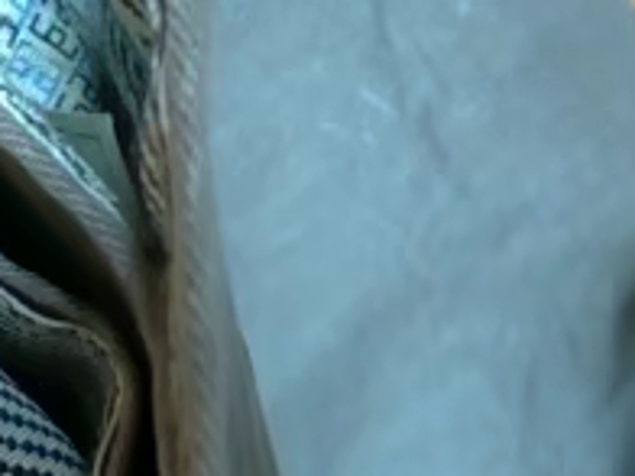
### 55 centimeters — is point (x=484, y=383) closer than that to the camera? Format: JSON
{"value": true}

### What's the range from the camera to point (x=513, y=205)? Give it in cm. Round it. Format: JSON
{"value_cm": 30}

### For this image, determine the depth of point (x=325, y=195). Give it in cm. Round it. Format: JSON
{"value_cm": 30}

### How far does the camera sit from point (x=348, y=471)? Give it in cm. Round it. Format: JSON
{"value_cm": 28}

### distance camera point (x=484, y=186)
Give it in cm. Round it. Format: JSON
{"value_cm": 30}

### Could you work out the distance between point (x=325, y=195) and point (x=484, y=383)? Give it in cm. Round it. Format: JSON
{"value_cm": 7}

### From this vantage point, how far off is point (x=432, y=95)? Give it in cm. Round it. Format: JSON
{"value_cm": 31}

